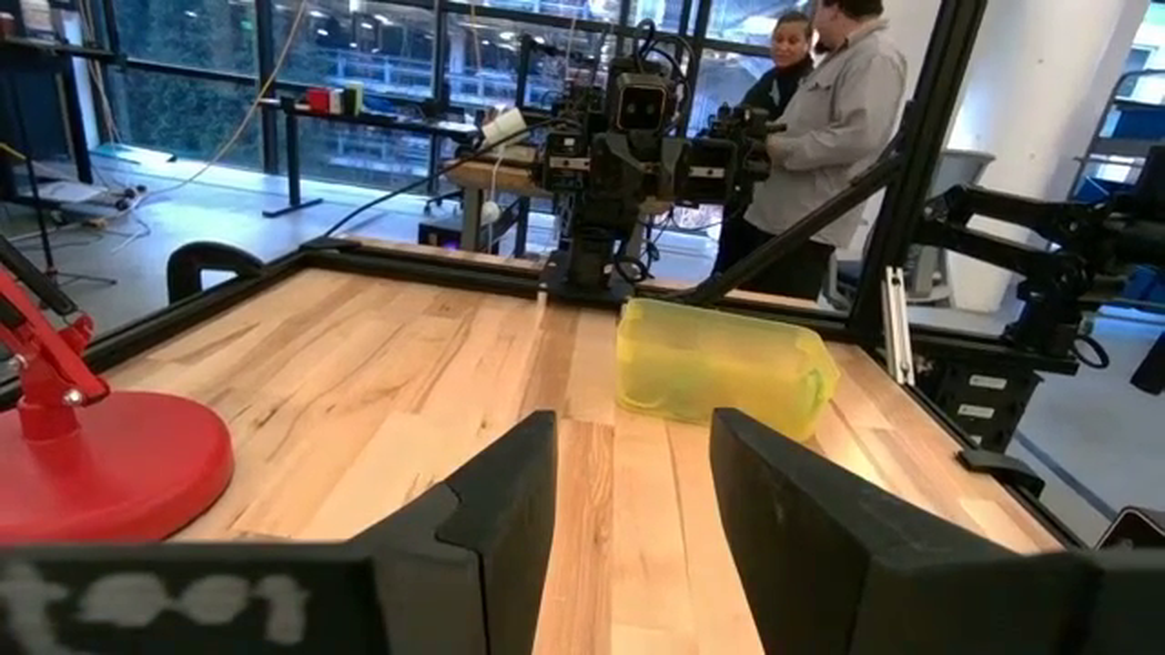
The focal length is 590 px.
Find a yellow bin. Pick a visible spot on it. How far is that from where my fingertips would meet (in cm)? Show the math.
Where the fingertips would meet: at (641, 437), depth ≈ 11.0 cm
Yellow bin: at (705, 361), depth ≈ 48.9 cm
Ahead = object depth − fingertip depth = 48.9 − 11.0 = 37.9 cm
Right of the fingertips ≈ 8.8 cm
Down from the fingertips ≈ 0.3 cm
Straight-line distance = √(ahead² + right² + down²) = √(37.9² + 8.8² + 0.3²) = 38.9 cm
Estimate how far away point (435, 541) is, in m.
0.060
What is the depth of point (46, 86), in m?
3.411
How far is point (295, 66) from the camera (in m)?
4.207
